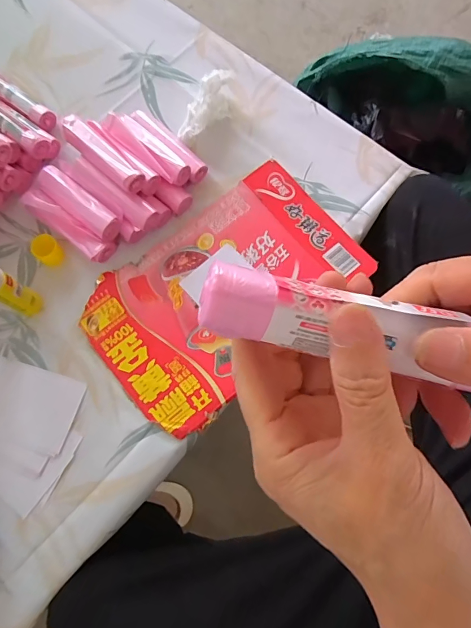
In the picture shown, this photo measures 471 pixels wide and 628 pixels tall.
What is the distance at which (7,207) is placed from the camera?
20.02 inches

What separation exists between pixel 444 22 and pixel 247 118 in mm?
931

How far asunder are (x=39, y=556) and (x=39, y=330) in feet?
0.773

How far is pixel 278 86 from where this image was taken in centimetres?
55.0

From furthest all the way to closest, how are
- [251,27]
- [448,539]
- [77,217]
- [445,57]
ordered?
[251,27] → [445,57] → [77,217] → [448,539]

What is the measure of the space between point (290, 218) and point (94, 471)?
365mm

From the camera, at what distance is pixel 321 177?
0.520 metres

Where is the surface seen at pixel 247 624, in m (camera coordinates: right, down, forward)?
(0.011, 0.283, 0.369)

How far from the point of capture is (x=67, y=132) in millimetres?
469

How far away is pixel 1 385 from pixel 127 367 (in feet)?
0.464

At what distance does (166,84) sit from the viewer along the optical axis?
55.8 cm

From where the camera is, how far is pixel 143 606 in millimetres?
362

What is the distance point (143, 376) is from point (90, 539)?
0.170 metres

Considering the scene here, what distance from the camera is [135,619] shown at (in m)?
0.357

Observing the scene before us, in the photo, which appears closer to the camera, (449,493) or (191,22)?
(449,493)

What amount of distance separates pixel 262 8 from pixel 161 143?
869mm

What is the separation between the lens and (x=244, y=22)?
3.503 ft

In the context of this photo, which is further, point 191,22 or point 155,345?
point 191,22

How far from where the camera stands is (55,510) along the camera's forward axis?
1.362 feet

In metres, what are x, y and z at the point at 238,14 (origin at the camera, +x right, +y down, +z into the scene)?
(0.008, -0.797, 1.080)

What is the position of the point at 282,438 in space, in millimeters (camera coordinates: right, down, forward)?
(18, 49, 160)

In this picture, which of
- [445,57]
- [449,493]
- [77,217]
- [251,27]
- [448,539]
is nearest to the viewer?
[448,539]

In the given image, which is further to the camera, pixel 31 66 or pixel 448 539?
pixel 31 66
